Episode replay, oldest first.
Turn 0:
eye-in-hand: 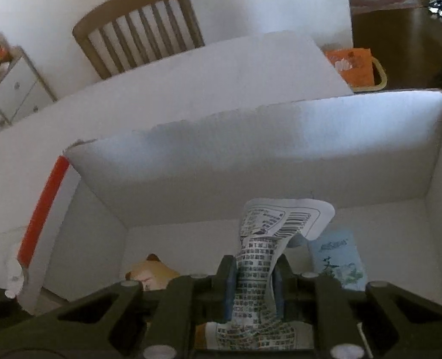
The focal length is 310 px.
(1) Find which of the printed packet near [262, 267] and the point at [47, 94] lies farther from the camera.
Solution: the point at [47, 94]
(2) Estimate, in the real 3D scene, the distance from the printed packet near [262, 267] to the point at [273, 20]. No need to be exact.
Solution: ~46 inches
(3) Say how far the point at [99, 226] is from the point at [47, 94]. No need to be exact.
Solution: ~49 inches
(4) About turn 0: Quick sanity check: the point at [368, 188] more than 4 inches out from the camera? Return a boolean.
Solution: true
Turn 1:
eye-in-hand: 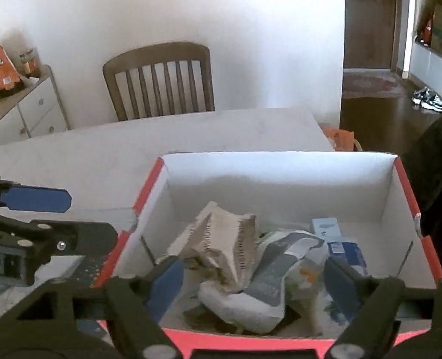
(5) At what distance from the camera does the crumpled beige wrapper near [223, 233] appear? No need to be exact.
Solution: ~12 inches
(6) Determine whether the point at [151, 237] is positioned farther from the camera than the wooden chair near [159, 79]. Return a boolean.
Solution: false
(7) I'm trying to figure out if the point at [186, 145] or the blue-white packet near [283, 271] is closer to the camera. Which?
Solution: the blue-white packet near [283, 271]
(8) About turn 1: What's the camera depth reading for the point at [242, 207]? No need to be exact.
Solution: ~16 inches
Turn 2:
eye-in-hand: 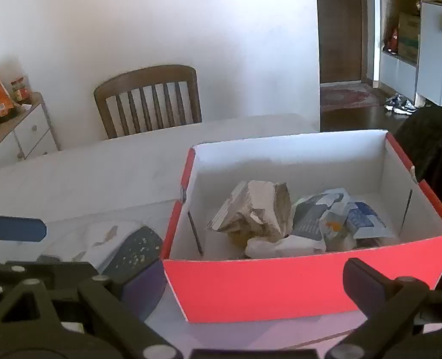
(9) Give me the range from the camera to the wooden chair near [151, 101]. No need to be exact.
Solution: ~54 inches
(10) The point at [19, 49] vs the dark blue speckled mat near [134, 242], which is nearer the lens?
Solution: the dark blue speckled mat near [134, 242]
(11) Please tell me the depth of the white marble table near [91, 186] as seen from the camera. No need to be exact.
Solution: ~24 inches
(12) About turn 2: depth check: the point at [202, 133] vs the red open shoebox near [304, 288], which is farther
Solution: the point at [202, 133]
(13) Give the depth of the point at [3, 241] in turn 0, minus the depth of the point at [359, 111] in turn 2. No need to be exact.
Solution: -84 inches
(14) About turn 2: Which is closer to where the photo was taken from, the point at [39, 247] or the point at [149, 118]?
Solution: the point at [39, 247]
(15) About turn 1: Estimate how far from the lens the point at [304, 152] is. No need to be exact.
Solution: ~13 inches
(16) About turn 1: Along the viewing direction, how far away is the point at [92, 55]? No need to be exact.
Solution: ~49 inches
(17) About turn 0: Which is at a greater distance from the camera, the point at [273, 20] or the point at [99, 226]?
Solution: the point at [273, 20]
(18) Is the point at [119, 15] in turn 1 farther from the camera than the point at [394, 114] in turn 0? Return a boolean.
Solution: true
